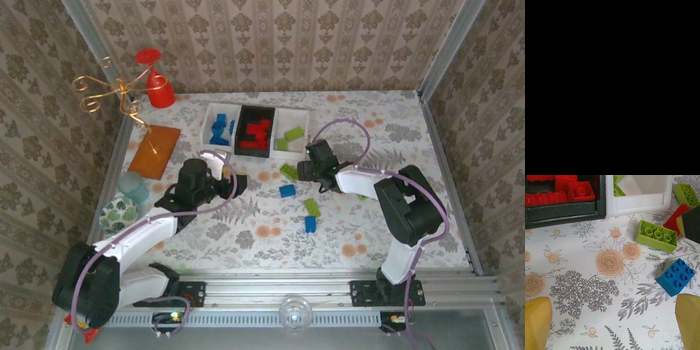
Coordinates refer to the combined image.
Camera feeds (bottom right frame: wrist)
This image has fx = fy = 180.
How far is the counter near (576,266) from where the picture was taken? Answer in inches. 9.6 inches
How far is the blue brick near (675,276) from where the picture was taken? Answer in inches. 9.9 inches
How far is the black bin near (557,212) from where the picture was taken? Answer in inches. 9.4 inches
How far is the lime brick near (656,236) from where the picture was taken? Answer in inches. 11.1 inches
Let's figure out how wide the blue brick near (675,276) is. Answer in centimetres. 3.3 centimetres
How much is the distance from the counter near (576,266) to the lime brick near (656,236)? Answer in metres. 0.129 metres
